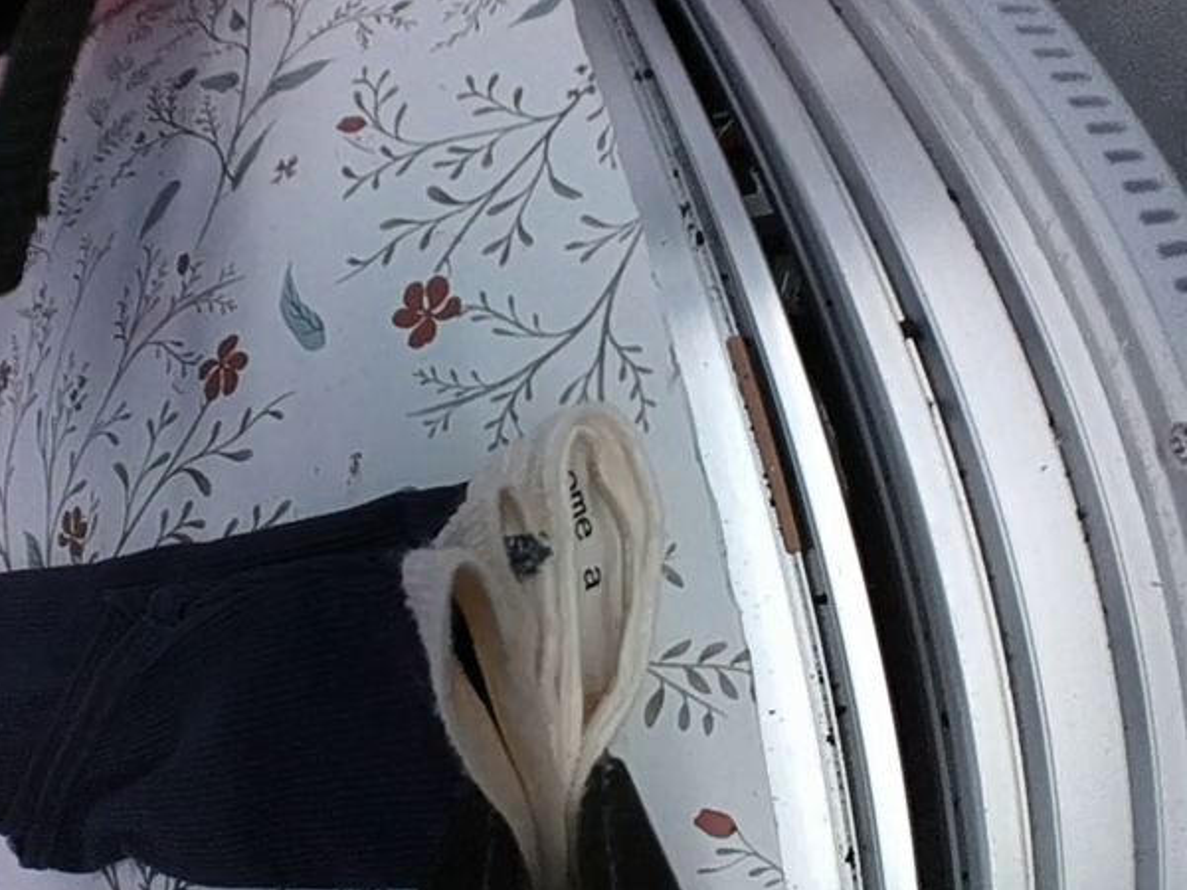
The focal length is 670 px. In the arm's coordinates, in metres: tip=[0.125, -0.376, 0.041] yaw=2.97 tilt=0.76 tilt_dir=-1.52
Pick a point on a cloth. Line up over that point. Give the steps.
Cloth: pixel (208, 712)
Spot straight below the gripper: (588, 749)
Offset right in the picture ≈ -0.084 m
Offset up in the picture ≈ 0.003 m
Picture right, in the arm's axes = (cos(yaw), sin(yaw)) = (cos(2.97), sin(2.97)) = (-0.985, 0.171)
Picture up, in the arm's axes = (-sin(yaw), cos(yaw)) = (-0.171, -0.985)
Move = offset right * picture right + offset up * picture up = -0.084 * (-0.985, 0.171) + 0.003 * (-0.171, -0.985) = (0.082, -0.017) m
Target = tip + move = (0.125, -0.376) + (0.082, -0.017) = (0.207, -0.393) m
Length of the move = sqrt(0.082^2 + (-0.017)^2) = 0.084 m
Lined up before moving (within 0.02 m)? 0.084 >= 0.02, so no
